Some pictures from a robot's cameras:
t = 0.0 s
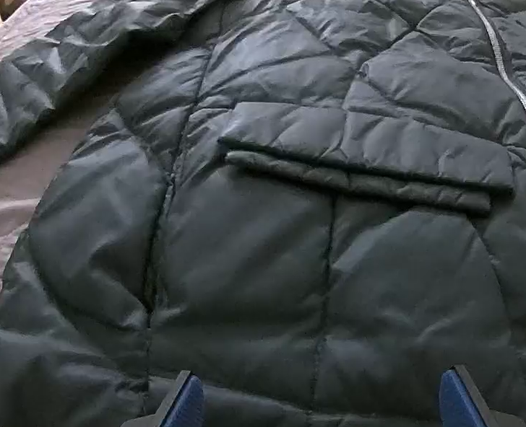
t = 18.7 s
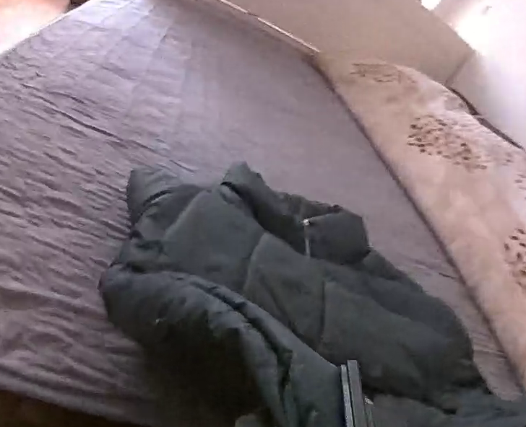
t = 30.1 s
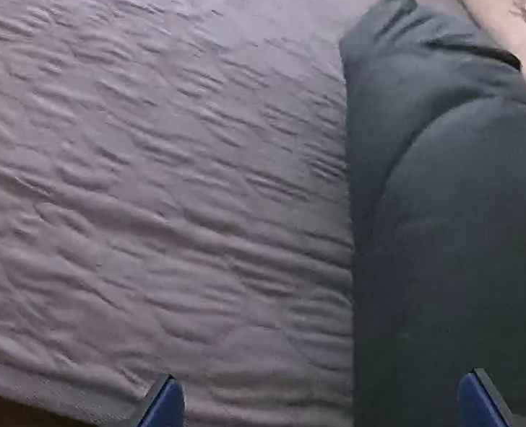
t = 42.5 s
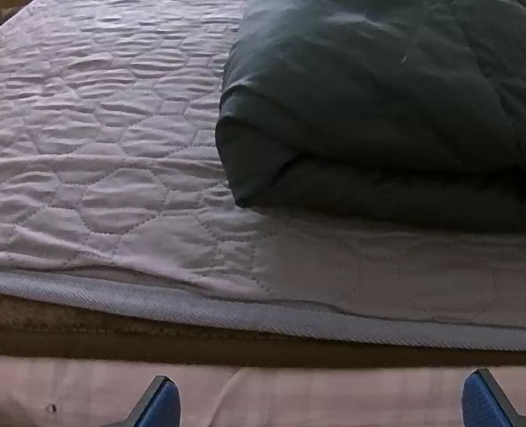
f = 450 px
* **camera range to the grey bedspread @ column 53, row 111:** 0.327 meters
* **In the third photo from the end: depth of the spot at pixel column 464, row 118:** 1.490 meters
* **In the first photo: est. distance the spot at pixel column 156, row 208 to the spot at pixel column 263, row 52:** 0.137 meters
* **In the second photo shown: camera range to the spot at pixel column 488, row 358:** 0.709 meters
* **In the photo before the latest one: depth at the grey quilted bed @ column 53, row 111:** 0.242 meters
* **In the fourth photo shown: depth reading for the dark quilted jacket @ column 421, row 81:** 0.181 meters
